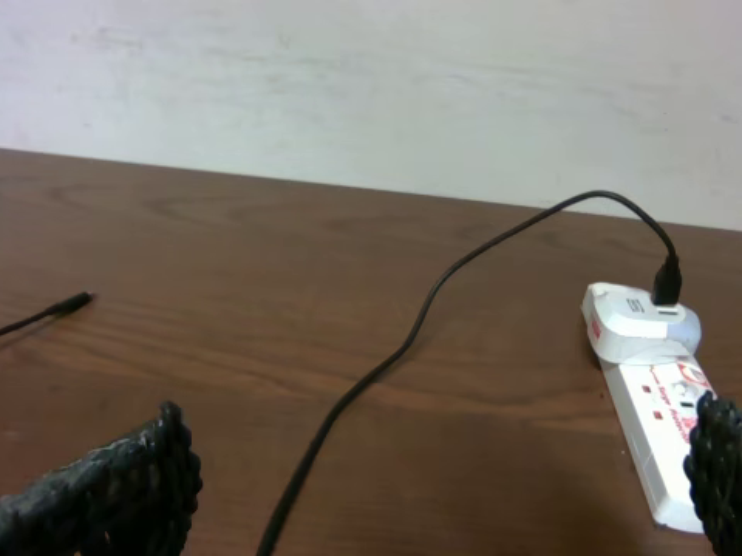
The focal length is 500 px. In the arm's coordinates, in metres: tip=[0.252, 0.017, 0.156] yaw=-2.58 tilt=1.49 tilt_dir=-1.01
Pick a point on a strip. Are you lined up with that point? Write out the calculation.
Strip: at (654, 425)
Going straight down, the gripper lands: below the image
Gap right in the image ≈ 0.137 m
Gap up in the image ≈ 0.149 m
Image right, in the arm's axes = (cos(yaw), sin(yaw)) = (cos(-2.58), sin(-2.58)) = (-0.846, -0.533)
Image up, in the arm's axes = (-sin(yaw), cos(yaw)) = (0.533, -0.846)
Move = gap right · image right + gap up · image up = 0.137 · (-0.846, -0.533) + 0.149 · (0.533, -0.846) = (-0.036, -0.199) m
Goal = tip + move = (0.252, 0.017) + (-0.036, -0.199) = (0.216, -0.182) m
Length of the move = √((-0.036)² + (-0.199)²) = 0.202 m
Lined up (within 0.02 m)? 0.202 ≥ 0.02, so no
